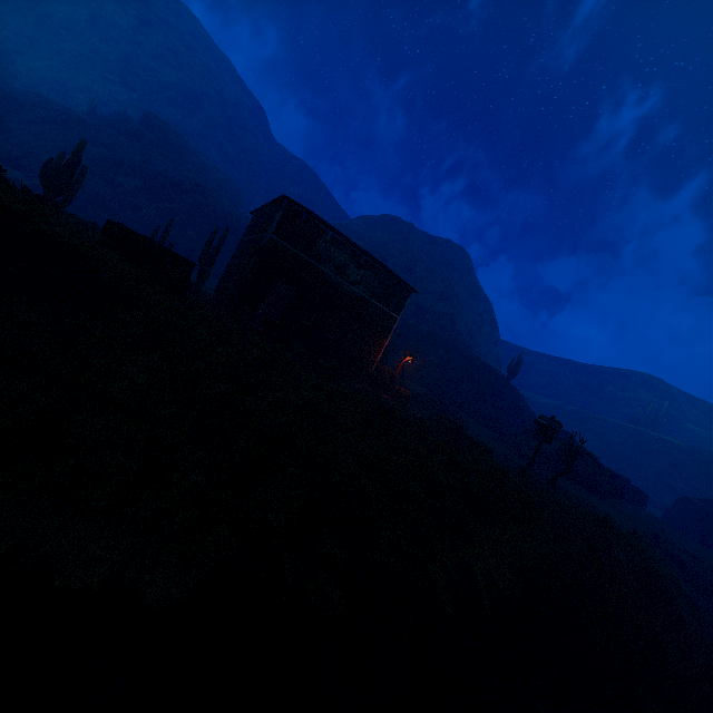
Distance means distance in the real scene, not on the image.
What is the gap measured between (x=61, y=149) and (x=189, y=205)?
1395 cm

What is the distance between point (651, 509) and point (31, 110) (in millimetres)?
89363

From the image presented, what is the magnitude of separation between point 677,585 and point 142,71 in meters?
109

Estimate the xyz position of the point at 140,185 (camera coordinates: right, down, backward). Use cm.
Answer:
(-2515, -1995, -4159)

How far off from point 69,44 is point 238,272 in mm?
83832

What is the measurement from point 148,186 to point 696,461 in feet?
264

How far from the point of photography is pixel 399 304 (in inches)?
942

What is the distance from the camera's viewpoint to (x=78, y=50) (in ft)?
218

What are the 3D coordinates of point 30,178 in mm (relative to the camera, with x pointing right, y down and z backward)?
(-32449, -17695, -35500)

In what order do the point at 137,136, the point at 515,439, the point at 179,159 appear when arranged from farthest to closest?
the point at 179,159
the point at 137,136
the point at 515,439

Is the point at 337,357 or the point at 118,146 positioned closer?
the point at 337,357

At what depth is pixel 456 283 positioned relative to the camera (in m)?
59.2

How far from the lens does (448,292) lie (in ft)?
180

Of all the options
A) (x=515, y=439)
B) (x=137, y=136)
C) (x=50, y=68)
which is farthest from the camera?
(x=50, y=68)

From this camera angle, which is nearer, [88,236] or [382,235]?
[88,236]

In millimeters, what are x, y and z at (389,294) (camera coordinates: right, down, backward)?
(2155, -4054, -23375)

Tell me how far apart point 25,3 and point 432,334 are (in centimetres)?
9459

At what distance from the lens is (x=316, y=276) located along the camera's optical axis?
2081 centimetres

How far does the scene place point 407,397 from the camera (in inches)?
974

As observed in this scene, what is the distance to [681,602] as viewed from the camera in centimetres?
1440

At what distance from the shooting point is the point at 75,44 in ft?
220

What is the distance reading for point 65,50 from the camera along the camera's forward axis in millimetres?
64938

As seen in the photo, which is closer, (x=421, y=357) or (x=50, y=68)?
(x=421, y=357)
